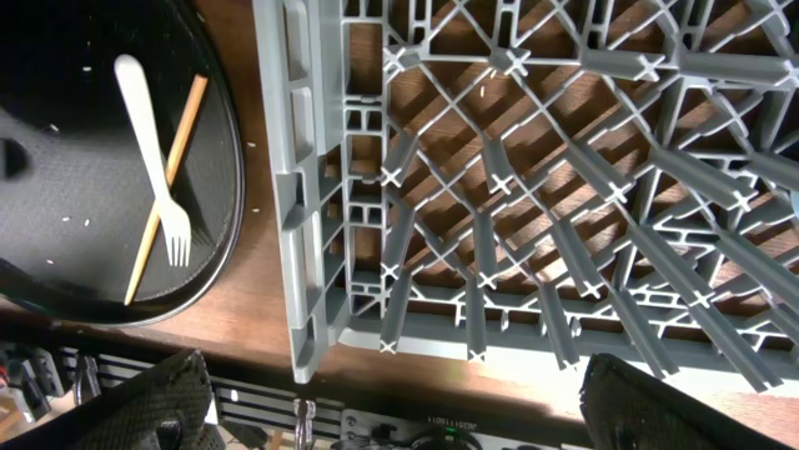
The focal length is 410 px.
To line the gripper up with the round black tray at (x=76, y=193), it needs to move 10.8 inches to the left.
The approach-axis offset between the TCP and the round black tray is 9.8 inches.
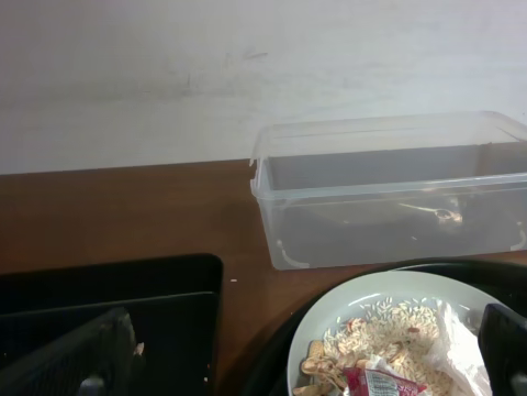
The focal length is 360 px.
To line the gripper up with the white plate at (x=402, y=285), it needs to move 3.2 inches to the right.
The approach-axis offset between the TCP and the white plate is 7.0 inches.
